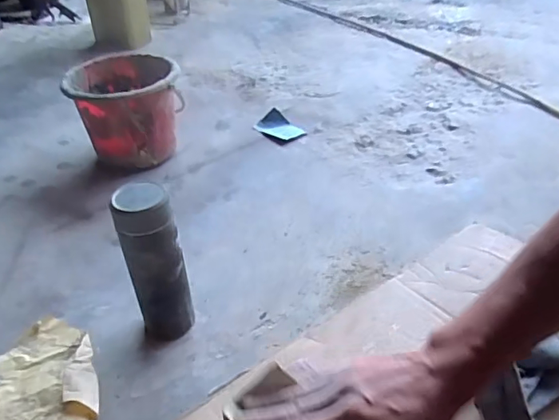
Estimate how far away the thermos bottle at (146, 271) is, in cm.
65.0
